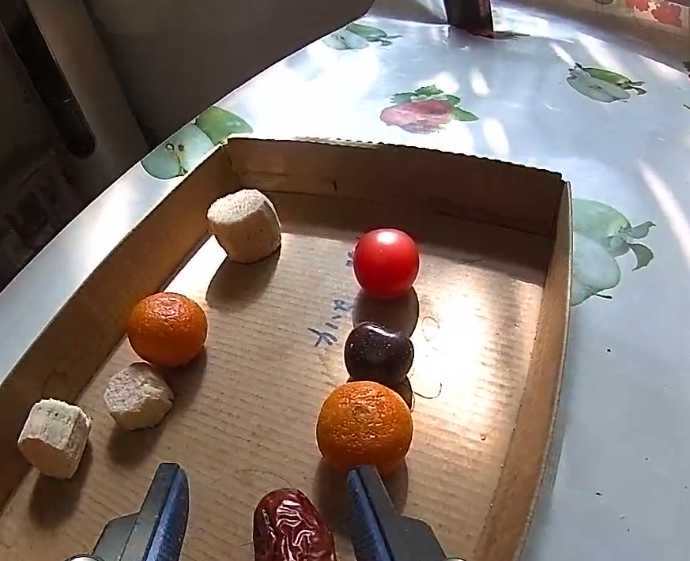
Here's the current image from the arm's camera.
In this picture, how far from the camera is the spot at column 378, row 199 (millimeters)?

~269 mm

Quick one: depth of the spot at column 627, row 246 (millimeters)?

~230 mm

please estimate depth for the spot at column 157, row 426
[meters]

~0.186 m

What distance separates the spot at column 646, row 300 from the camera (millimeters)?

~204 mm

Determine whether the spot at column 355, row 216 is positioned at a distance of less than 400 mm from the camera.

yes

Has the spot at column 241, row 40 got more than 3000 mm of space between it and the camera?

no

